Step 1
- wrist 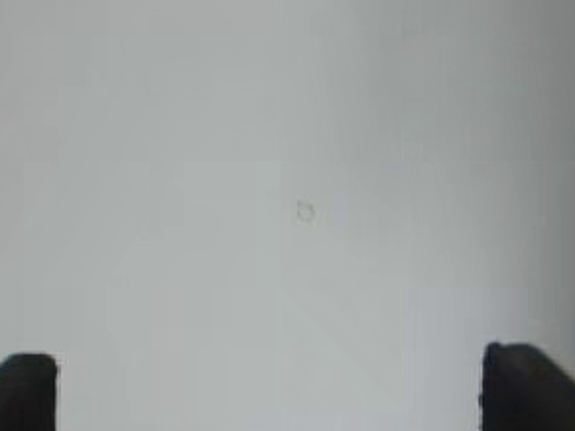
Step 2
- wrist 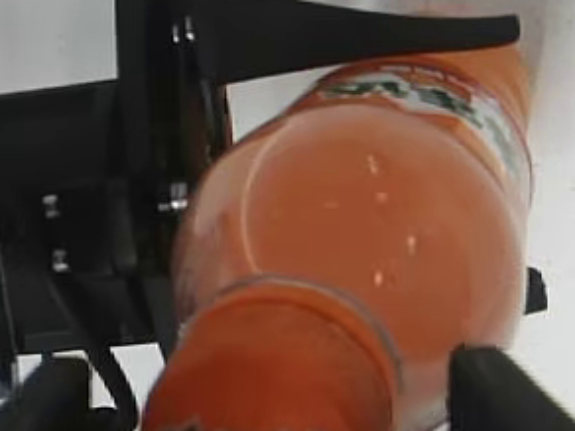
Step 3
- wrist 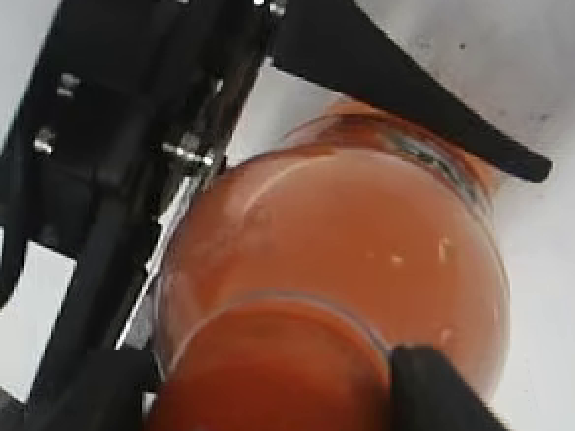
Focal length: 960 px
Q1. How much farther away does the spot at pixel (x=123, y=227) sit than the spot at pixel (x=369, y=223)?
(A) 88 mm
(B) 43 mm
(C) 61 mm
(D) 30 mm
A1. C

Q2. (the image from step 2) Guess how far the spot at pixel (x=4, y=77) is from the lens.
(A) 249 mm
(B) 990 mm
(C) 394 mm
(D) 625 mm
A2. C

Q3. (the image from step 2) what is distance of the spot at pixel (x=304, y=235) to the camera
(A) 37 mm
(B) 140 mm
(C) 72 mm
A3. B

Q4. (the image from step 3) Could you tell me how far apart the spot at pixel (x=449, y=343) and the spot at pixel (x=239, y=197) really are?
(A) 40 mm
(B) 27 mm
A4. A

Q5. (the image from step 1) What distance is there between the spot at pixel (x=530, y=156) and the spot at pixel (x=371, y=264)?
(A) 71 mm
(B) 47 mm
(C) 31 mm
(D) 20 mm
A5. A

